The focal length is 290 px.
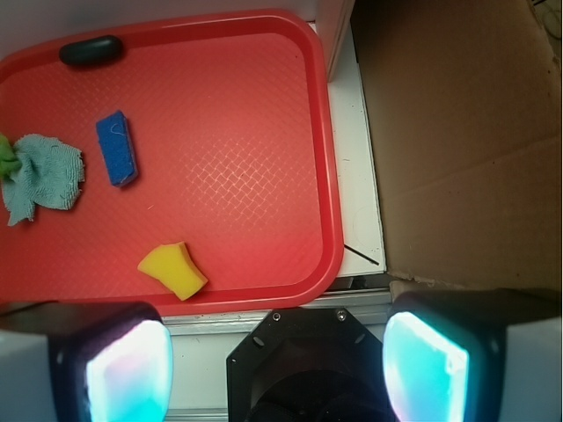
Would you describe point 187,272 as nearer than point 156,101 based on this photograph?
Yes

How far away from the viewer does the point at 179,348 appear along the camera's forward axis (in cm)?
28.4

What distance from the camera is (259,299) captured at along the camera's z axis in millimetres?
274

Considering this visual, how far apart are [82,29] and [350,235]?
376 millimetres

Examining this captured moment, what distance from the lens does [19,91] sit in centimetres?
31.2

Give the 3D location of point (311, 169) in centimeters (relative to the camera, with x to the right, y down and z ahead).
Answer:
(4.5, -4.7, 29.5)

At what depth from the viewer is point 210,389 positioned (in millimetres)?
279

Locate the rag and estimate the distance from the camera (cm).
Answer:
[43, 177], 28.9 cm

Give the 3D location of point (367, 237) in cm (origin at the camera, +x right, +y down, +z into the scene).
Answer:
(10.0, 2.3, 28.9)

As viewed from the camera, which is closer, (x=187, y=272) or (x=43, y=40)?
(x=187, y=272)

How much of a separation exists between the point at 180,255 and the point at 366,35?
0.896 feet

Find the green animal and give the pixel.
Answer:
[6,156]

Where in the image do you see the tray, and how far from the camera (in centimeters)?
[264, 132], 30.0 centimeters

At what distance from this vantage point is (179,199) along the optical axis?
29.5cm

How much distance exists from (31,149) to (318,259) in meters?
0.322

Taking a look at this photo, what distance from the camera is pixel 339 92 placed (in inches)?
11.96

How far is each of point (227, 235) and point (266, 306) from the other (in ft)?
0.258

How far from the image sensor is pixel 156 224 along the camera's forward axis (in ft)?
0.961

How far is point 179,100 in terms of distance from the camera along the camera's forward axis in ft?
0.999
